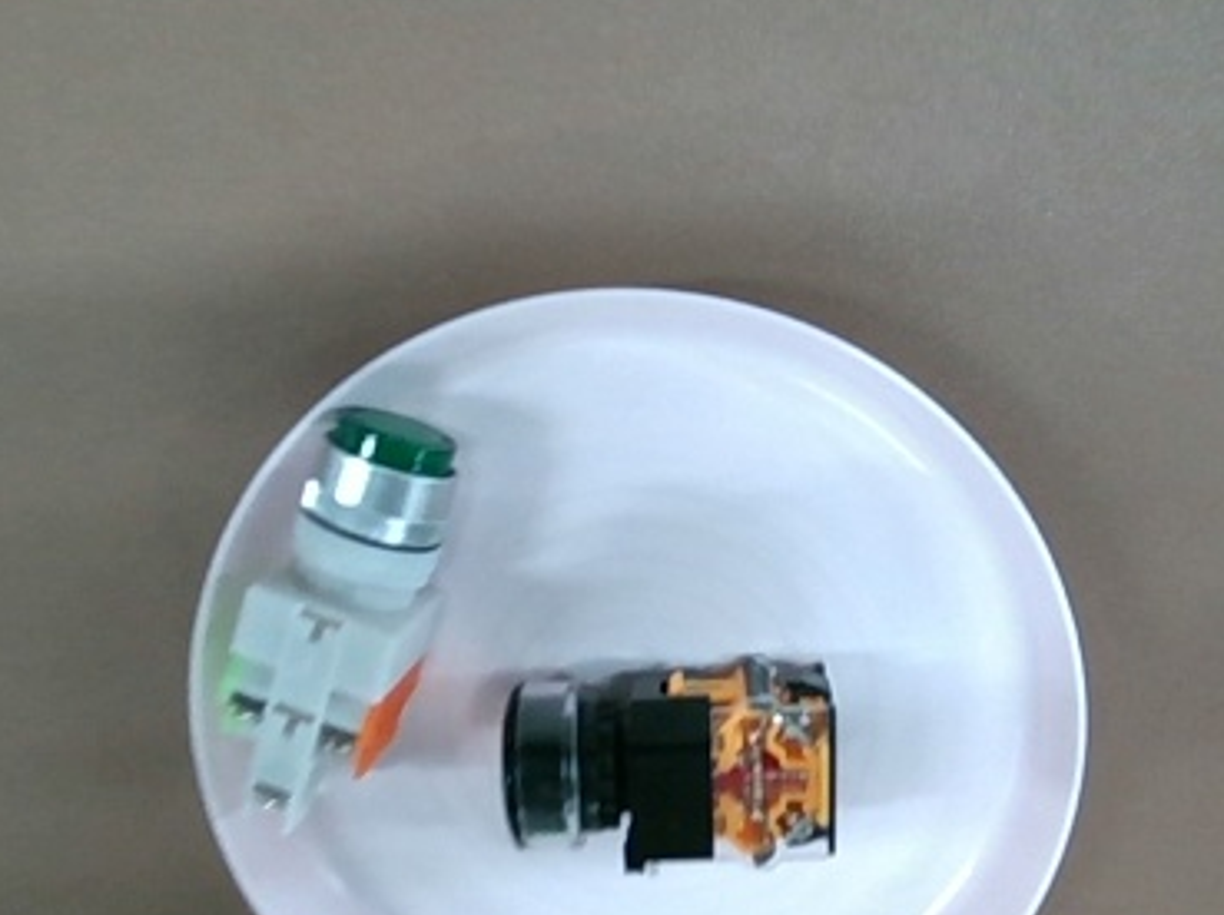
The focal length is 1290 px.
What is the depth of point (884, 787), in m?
0.290
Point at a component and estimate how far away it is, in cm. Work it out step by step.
Position in the image: (701, 754)
Opposite edges: (506, 773), (834, 756)
Apparent span = √((834 − 506)² + (773 − 756)²) = 328 px
True span ≈ 6.6 cm
Depth = focal length × true span / apparent span = 1290 × 6.6 / 328 = 26.0 cm
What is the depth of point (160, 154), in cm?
25.2
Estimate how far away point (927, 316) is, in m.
0.259
